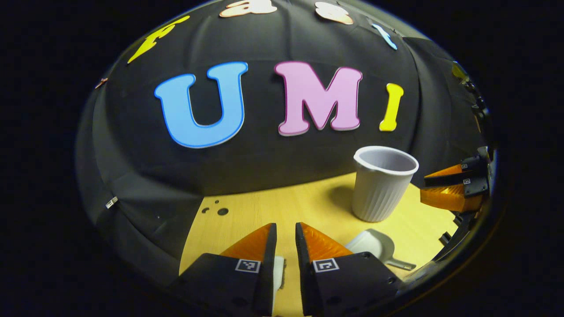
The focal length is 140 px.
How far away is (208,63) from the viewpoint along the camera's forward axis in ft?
1.007

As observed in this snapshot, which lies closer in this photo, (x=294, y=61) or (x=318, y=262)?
(x=318, y=262)

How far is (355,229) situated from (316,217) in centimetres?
18.1

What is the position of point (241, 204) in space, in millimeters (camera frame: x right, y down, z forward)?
(-192, 238, 620)

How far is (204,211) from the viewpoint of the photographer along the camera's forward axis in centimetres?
56.8

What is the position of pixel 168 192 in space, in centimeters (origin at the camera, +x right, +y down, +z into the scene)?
(-55.3, 18.0, 51.3)

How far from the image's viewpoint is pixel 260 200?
2.130ft

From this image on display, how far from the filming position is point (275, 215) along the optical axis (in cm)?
55.0

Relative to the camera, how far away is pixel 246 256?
0.254 ft

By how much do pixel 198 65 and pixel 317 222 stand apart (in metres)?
0.787

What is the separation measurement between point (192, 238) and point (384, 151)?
35.33 inches

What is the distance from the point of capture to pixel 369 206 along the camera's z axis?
41.0 centimetres

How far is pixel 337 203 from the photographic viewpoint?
59.9 centimetres

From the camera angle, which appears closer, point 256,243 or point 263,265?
point 263,265

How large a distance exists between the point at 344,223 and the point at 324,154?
356 millimetres

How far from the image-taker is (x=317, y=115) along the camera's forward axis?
49.7cm

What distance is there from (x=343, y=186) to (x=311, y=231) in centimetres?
67.7

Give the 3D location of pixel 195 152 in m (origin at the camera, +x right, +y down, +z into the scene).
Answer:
(-0.336, -0.034, 0.477)

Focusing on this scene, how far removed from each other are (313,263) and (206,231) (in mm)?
570

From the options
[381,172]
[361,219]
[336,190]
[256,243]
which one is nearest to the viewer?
[256,243]

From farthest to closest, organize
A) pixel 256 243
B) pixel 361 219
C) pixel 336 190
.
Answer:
1. pixel 336 190
2. pixel 361 219
3. pixel 256 243

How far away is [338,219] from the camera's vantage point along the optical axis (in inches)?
20.23
